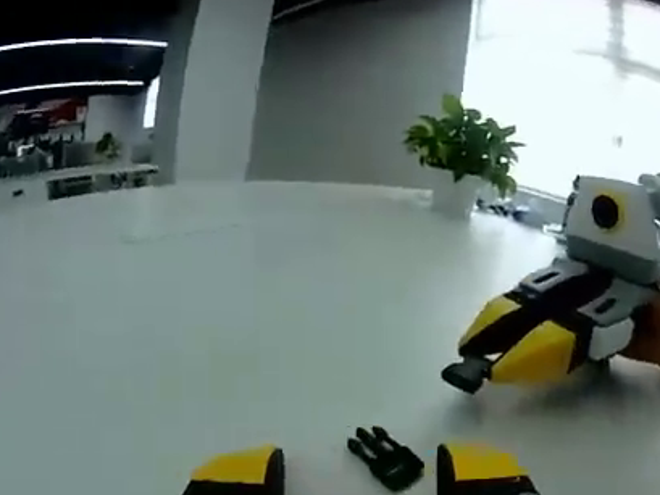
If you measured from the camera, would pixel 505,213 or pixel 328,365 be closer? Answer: pixel 328,365
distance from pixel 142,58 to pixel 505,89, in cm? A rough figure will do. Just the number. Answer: 531
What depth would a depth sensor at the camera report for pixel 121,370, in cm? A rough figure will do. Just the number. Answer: 16
